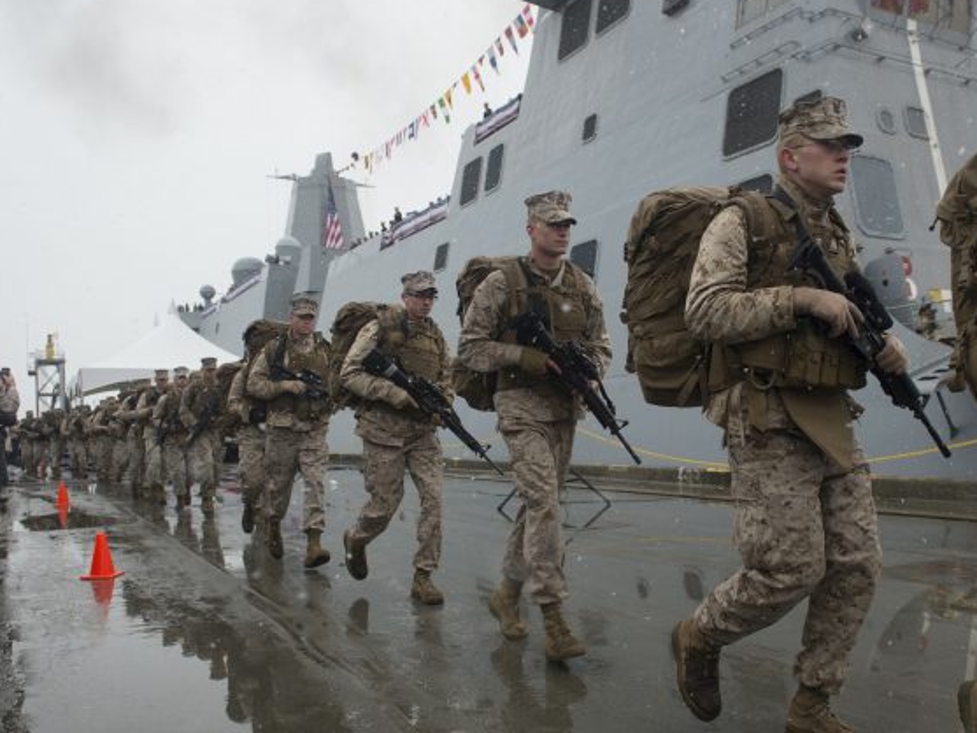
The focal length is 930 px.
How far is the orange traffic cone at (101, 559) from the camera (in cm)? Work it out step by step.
Edges: (101, 530), (101, 581)
Actual size ≈ 33.7 cm
Size in pixels = 581 − 530 = 51 px
Depth = focal length × actual size / size in pixels = 930 × 33.7 / 51 = 614.5 cm
